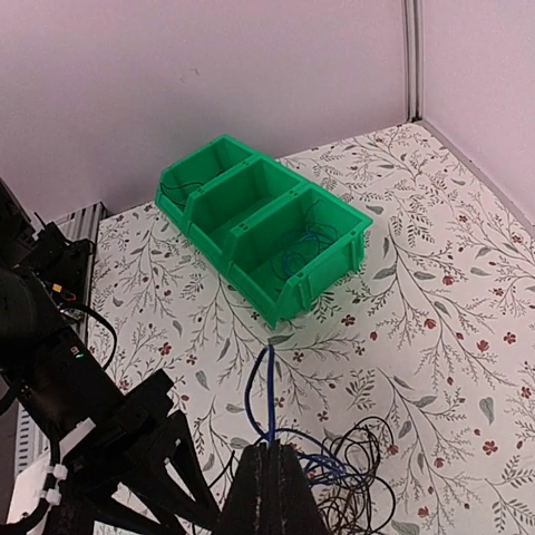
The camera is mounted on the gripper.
**How wide is the green three-compartment bin @ (224, 190), so I know how far to open the claw? (Unit: centimeters) Number only.**
18.7

